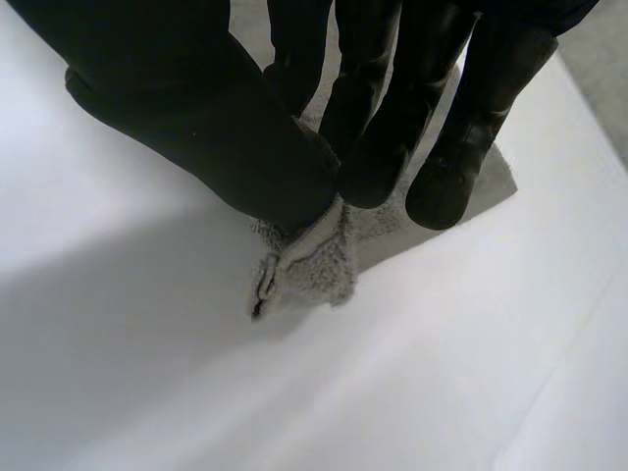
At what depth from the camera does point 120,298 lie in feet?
0.61

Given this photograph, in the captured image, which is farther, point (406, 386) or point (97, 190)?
point (406, 386)

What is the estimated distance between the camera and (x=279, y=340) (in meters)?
0.22

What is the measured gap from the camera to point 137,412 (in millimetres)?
180

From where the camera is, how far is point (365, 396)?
0.24m

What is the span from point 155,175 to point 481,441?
0.927 ft

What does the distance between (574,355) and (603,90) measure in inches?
17.26

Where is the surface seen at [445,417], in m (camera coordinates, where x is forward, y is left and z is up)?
(0.266, -0.094, -0.128)

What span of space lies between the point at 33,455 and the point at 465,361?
26.8 centimetres

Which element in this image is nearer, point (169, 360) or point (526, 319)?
point (169, 360)

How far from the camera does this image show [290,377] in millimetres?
218

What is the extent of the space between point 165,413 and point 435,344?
18.7cm

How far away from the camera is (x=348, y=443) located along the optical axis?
225 mm

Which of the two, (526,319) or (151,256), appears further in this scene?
(526,319)

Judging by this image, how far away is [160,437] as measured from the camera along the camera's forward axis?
181 mm

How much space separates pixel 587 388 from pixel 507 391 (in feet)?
0.37

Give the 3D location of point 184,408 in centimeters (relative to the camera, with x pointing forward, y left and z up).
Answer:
(18.9, 6.2, -8.7)

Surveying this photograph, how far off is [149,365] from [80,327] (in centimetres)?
3.6

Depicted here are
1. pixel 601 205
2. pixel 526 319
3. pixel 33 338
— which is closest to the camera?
pixel 33 338

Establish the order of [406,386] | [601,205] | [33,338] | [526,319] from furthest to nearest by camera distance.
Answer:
[601,205]
[526,319]
[406,386]
[33,338]

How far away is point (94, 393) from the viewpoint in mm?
174

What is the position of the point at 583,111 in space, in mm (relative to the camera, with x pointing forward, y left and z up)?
(585, -417, 185)

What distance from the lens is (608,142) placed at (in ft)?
1.95
